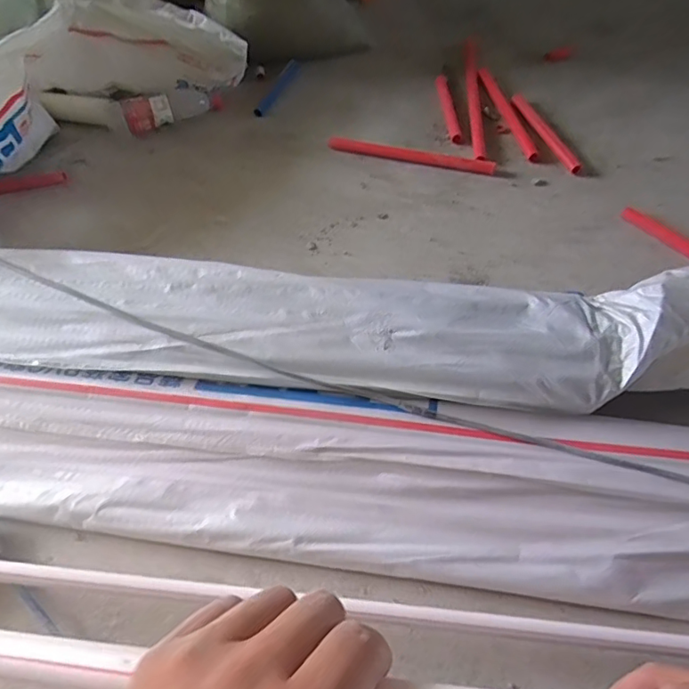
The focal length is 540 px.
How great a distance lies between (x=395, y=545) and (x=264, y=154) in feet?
2.411

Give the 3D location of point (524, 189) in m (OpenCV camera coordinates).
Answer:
(0.301, -0.260, 0.901)

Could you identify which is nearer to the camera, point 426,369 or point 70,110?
point 426,369

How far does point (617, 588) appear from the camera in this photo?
0.547 metres

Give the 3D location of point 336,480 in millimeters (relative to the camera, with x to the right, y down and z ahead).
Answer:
(-9, 157, 623)

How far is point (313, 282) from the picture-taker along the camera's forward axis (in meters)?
0.714

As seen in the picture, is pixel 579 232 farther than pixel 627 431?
Yes

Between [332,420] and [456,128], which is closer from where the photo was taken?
[332,420]

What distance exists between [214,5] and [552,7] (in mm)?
667

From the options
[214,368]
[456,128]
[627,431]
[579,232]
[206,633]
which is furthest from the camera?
[456,128]

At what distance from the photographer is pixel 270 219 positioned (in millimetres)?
908

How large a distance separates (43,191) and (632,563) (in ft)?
3.586

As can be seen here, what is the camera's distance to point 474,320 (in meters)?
0.649

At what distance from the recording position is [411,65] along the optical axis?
1125 mm

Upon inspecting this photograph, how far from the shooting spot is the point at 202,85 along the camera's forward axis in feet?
3.532

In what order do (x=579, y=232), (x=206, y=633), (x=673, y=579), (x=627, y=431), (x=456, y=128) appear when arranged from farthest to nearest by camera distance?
1. (x=456, y=128)
2. (x=579, y=232)
3. (x=627, y=431)
4. (x=673, y=579)
5. (x=206, y=633)

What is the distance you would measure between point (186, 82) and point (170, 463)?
790mm

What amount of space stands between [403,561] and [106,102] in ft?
3.298

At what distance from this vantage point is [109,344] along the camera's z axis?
2.347 ft

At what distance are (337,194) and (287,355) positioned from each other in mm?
378

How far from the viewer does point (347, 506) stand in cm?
60.7

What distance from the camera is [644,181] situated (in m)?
0.914

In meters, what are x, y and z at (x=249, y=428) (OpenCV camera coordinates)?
(-0.116, 0.102, 0.657)
